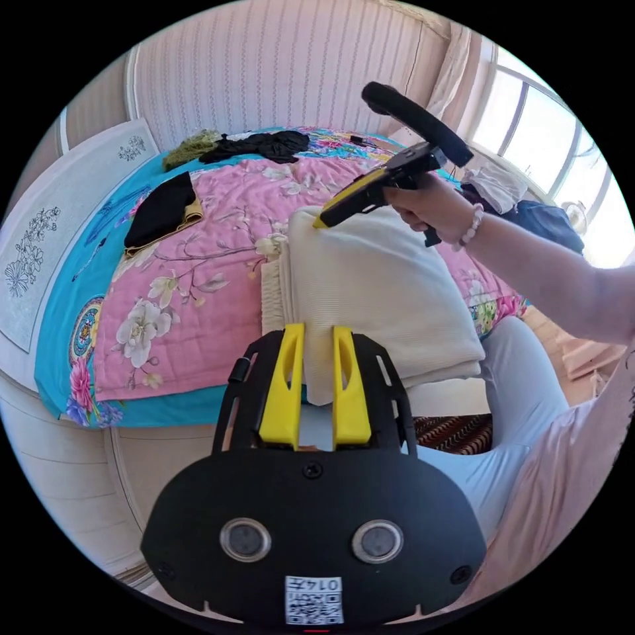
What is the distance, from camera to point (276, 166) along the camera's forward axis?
0.540m

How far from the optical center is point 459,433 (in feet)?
1.076

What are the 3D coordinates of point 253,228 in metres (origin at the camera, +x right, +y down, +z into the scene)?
(-0.143, -0.201, 0.351)

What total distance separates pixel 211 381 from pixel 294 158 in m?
0.824

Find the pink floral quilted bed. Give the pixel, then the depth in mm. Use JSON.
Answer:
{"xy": [218, 225], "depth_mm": 355}

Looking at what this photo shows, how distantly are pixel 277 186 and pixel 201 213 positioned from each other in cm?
23.8

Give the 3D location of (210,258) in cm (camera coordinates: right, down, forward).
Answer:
(-21.0, -12.5, 30.9)

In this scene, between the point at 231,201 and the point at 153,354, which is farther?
the point at 231,201

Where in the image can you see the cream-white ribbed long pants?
[376,297]

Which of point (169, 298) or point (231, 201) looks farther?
point (231, 201)

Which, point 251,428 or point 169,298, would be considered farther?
point 169,298

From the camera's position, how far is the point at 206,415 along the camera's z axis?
0.850 ft

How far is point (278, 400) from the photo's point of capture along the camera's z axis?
2.84 inches

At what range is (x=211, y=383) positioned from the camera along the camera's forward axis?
24.2cm

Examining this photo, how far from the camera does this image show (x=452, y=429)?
36.7 cm

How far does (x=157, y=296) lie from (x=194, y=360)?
14.7cm

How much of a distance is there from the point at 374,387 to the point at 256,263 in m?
0.309

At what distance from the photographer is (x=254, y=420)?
0.209ft

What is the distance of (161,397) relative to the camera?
0.225m
